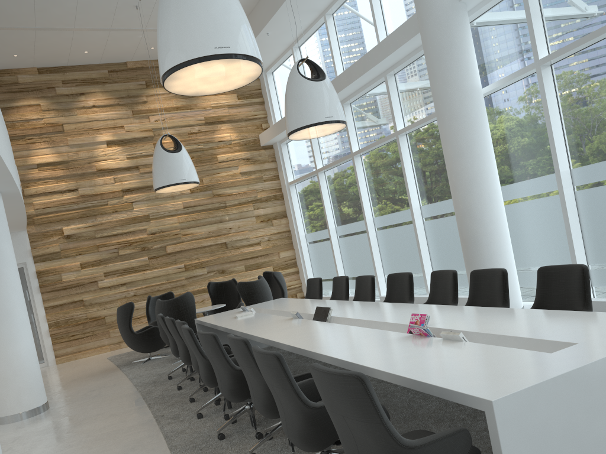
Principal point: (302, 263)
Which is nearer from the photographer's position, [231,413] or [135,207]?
[231,413]

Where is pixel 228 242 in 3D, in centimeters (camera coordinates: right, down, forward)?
(-190, -52, 1330)

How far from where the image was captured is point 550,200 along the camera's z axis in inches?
273

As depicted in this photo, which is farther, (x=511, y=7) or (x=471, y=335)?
(x=511, y=7)

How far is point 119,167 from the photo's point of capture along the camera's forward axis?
12.4 meters

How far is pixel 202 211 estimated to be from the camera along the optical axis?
13134mm

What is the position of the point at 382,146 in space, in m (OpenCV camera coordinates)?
(1.53, -2.27, 10.17)

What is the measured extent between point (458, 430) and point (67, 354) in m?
11.5

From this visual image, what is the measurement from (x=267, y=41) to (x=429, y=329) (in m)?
9.88

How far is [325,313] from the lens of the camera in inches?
222

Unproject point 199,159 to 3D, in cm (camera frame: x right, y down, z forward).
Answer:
(-259, -261, 1314)

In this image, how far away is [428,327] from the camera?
4.00m

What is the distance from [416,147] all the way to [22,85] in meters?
8.90

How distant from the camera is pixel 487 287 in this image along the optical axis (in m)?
4.93

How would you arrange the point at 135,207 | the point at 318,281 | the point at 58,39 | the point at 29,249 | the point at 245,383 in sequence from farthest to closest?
the point at 135,207 → the point at 29,249 → the point at 58,39 → the point at 318,281 → the point at 245,383

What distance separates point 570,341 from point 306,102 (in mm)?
5194

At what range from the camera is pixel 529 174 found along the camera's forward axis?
7.16 metres

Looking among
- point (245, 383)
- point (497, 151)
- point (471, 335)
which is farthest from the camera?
point (497, 151)

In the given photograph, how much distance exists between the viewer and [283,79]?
13.1m

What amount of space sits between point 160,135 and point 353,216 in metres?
5.21

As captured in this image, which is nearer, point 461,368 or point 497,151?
point 461,368

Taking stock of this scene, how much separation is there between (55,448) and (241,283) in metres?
4.28

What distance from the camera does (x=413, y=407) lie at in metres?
4.43
